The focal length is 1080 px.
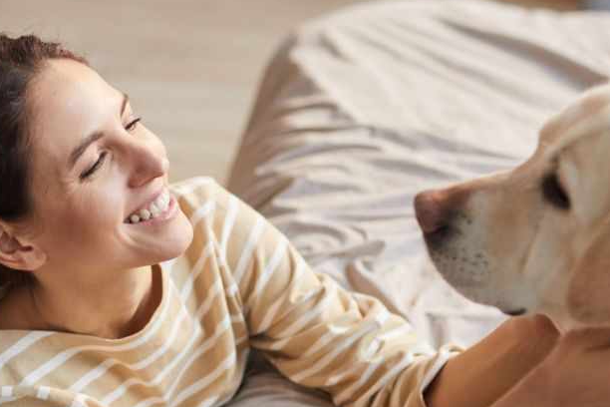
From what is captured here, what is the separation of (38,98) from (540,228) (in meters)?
0.58

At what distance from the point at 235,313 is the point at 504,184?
463 mm

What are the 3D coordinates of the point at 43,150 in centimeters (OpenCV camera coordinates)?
(-30, -6, 123)

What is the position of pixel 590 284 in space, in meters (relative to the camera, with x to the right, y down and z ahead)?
(0.26, 0.07, 0.99)

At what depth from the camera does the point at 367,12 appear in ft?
9.09

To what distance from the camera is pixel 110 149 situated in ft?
4.17

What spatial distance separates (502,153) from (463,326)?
533 mm

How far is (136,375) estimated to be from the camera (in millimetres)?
1334

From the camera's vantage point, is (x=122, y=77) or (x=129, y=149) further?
(x=122, y=77)

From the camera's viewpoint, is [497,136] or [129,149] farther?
[497,136]

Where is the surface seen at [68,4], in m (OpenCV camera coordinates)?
(-1.06, -0.89, 4.81)

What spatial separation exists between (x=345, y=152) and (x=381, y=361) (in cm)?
73

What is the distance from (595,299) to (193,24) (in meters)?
3.89

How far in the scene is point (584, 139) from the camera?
1068 mm

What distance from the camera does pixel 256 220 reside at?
4.95ft

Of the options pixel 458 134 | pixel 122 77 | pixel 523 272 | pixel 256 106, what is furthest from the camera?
pixel 122 77

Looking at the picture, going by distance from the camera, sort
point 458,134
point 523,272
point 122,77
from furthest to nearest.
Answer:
point 122,77, point 458,134, point 523,272

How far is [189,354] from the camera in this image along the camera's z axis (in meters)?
1.42

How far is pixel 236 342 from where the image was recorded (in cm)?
150

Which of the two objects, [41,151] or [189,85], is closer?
[41,151]

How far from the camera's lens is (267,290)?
4.83 feet

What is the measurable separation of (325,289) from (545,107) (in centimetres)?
99

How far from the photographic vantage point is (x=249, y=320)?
150 centimetres
